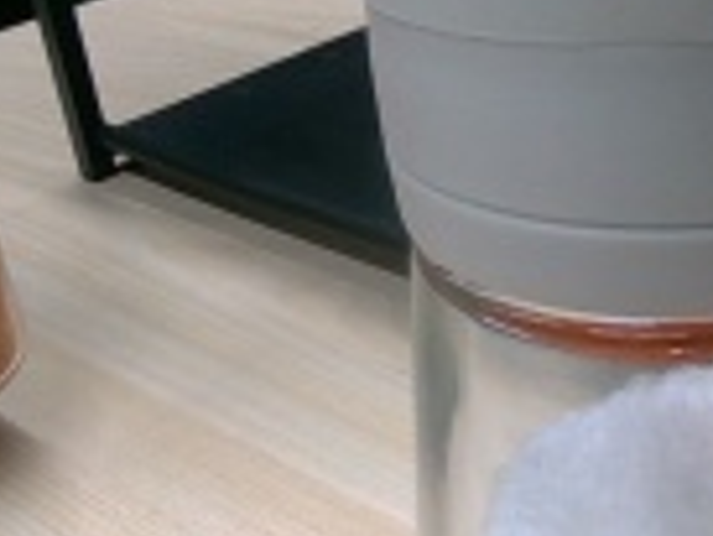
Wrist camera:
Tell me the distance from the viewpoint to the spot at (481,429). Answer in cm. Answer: The spot at (481,429) is at a depth of 11.3 cm.
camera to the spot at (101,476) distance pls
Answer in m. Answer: Measured from the camera, the spot at (101,476) is 0.247 m away.
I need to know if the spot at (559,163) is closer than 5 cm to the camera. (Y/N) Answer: N
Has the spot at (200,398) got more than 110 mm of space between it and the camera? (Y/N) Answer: Y
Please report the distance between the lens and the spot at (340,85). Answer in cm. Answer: From where the picture was taken, the spot at (340,85) is about 41.1 cm away.
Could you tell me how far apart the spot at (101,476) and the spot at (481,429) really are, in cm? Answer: The Euclidean distance from the spot at (101,476) to the spot at (481,429) measures 15.2 cm.
